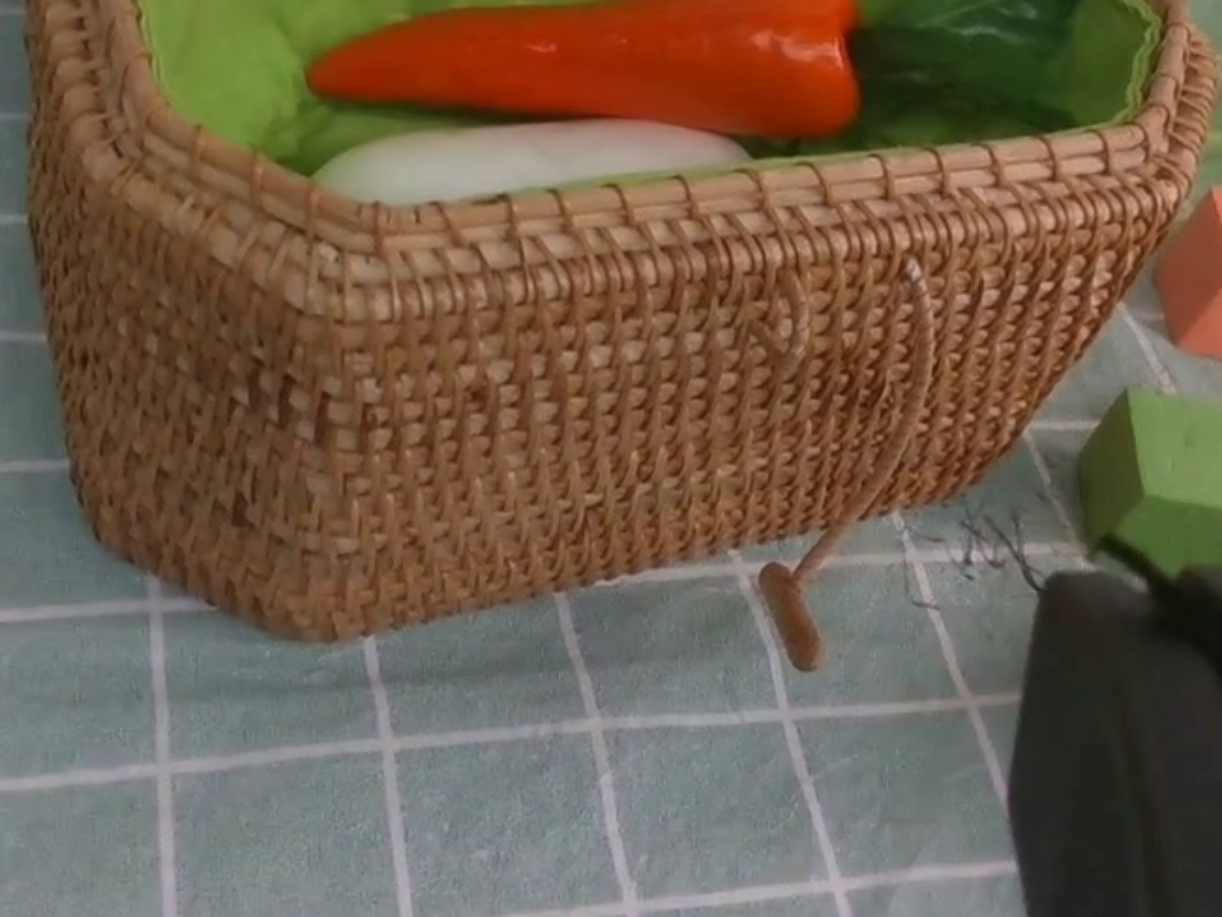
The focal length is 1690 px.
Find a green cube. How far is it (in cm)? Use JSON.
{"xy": [1172, 466], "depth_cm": 42.9}
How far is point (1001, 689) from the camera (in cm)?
42.2
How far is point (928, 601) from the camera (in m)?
0.433
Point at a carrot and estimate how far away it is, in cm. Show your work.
Pixel: (722, 53)
Endpoints: (321, 57), (853, 57)
Size in the image = 853 - 321 = 532 px
True size: about 13.7 cm
Depth = focal length * true size / size in the image = 1690 * 13.7 / 532 = 43.5 cm
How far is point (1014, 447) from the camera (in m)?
0.468
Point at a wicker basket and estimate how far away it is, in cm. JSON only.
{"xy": [430, 413], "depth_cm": 33.3}
